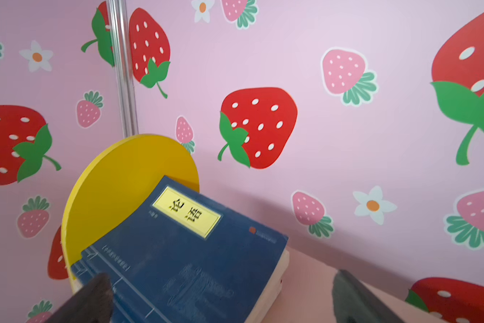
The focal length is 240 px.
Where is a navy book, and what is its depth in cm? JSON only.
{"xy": [188, 259], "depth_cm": 24.5}
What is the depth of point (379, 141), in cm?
38.4
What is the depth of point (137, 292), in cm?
22.3
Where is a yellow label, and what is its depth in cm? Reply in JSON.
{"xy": [179, 206], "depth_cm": 29.9}
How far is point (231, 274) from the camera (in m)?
0.228
